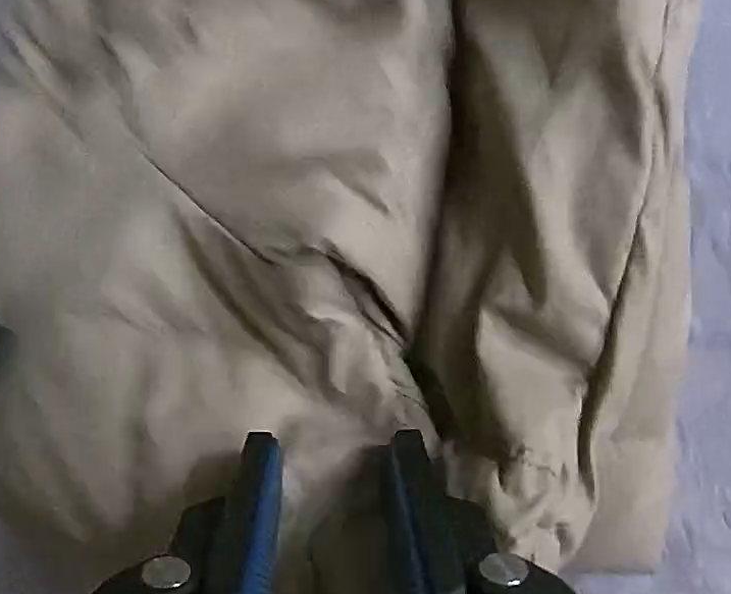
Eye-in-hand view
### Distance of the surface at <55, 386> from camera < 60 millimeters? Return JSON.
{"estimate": false}

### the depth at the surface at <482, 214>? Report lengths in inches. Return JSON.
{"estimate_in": 5.0}

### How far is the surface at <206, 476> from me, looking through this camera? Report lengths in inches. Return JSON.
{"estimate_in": 5.1}

